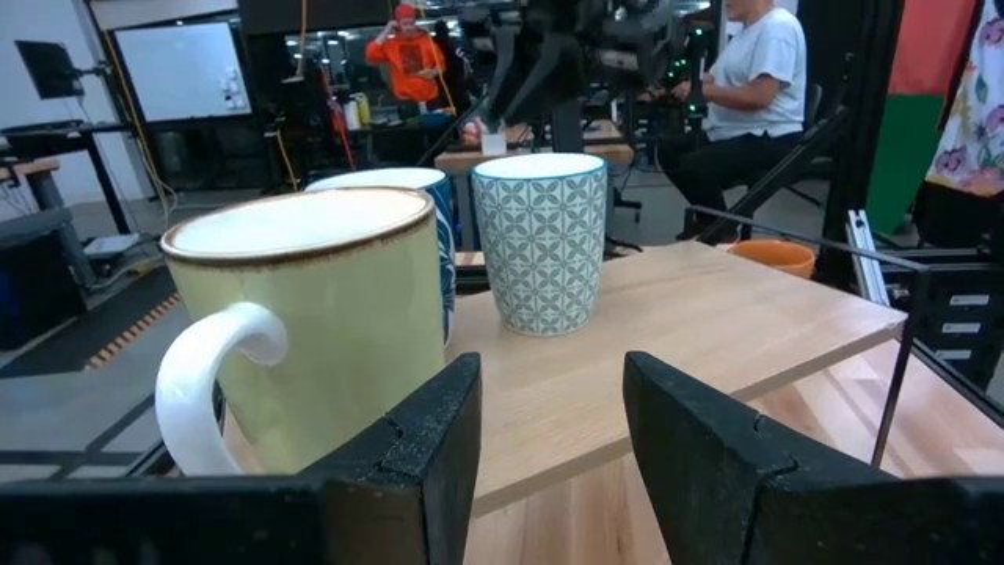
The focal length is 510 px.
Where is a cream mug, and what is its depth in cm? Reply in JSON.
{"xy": [305, 273], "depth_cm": 15.1}
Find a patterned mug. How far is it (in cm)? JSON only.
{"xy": [538, 190], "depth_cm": 28.9}
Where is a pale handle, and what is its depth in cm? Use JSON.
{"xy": [245, 328], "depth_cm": 14.4}
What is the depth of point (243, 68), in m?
3.659
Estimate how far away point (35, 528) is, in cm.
3.6
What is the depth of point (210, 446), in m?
0.133
